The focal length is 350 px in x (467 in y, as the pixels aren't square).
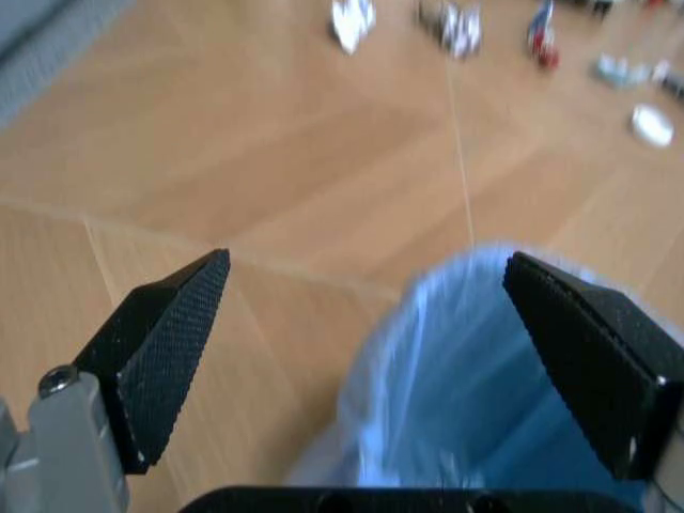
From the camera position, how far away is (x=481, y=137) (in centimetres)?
70.2

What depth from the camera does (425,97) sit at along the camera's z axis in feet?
2.441

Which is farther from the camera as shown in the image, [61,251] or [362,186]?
[362,186]

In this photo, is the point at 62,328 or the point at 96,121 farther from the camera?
the point at 96,121

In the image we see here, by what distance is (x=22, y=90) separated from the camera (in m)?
0.589

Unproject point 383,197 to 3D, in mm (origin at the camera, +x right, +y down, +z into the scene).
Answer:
(72, -76, 582)

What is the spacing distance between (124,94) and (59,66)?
13.4 cm

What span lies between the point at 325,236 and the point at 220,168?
0.195 metres

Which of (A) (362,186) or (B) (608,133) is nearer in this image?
(A) (362,186)

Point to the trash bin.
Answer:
(481, 385)

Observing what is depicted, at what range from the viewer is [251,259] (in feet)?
1.602

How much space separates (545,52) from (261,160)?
0.796 meters

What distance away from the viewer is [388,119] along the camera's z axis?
0.688 m

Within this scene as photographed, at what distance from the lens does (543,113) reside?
777 mm

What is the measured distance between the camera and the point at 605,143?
0.754 m

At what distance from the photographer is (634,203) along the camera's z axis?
0.668 meters

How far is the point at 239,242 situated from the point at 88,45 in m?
0.485

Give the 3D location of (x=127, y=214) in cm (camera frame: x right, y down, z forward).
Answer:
(-30.4, -4.7, 49.6)
